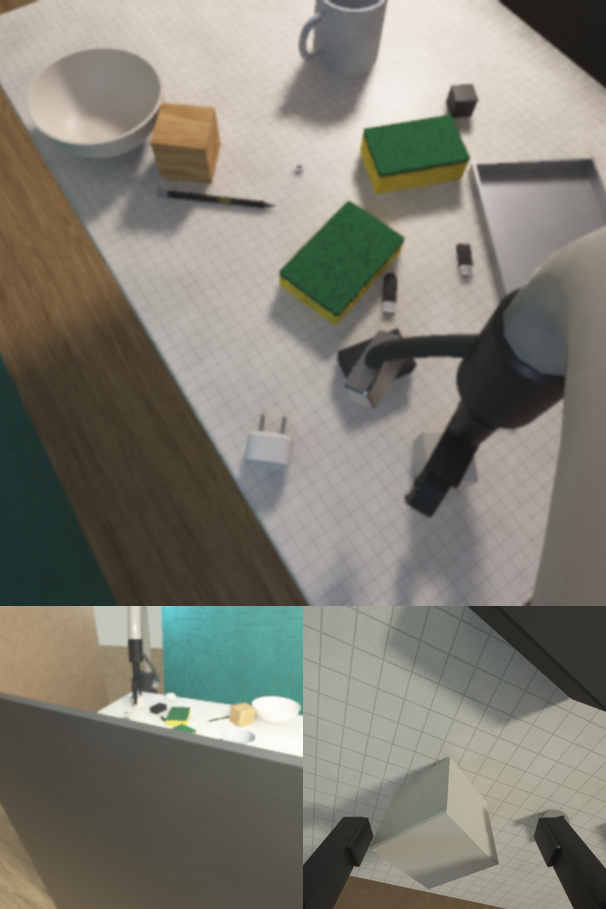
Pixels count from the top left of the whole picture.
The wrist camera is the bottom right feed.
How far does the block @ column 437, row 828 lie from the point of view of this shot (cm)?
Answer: Approx. 6.9 cm.
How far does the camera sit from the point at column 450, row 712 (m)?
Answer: Approx. 0.088 m.
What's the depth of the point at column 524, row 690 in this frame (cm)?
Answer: Approx. 8.3 cm.
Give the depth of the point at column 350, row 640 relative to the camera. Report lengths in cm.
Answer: Approx. 7.4 cm.
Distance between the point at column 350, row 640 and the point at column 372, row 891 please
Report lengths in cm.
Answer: Approx. 37.3 cm.
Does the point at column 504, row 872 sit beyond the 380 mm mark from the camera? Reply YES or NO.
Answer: NO.
